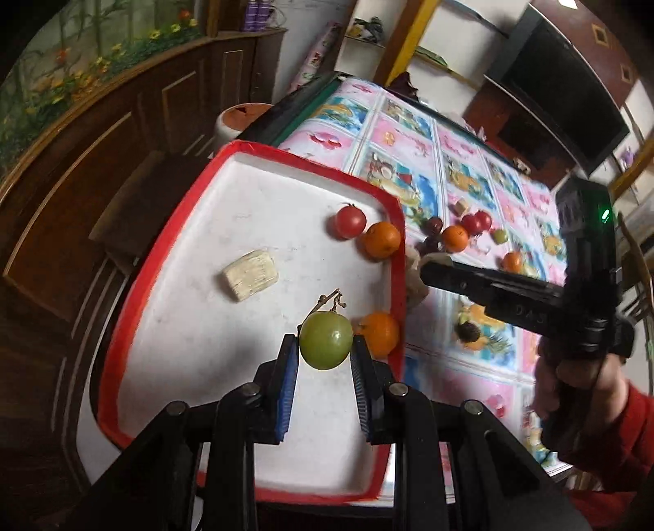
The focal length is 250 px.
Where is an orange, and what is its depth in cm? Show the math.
Position in the image: (382, 239)
Edges: (366, 254), (395, 227)
Apparent span = √((395 - 366)² + (254 - 227)²) = 40 px
Physical span ≈ 3.8 cm
Distance = focal length × physical span / apparent span = 250 × 3.8 / 40 = 23.8 cm
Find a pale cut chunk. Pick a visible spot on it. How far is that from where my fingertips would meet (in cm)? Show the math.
Where the fingertips would meet: pixel (324, 341), depth ≈ 13.1 cm
Pale cut chunk: pixel (250, 274), depth ≈ 17.2 cm
Ahead = object depth - fingertip depth = 17.2 - 13.1 = 4.1 cm
Right of the fingertips ≈ -5.2 cm
Down from the fingertips ≈ -3.6 cm
Distance = √(ahead² + right² + down²) = √(4.1² + (-5.2)² + (-3.6)²) = 7.5 cm
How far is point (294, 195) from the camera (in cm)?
25.0
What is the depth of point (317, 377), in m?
0.175
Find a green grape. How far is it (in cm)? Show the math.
Position in the image: (325, 341)
Edges: (299, 339), (351, 324)
Apparent span = √((351 - 299)² + (339 - 324)²) = 54 px
Physical span ≈ 2.4 cm
Distance = focal length × physical span / apparent span = 250 × 2.4 / 54 = 11.1 cm
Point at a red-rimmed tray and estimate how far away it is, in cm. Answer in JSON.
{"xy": [163, 262], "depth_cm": 16.8}
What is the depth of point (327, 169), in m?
0.249
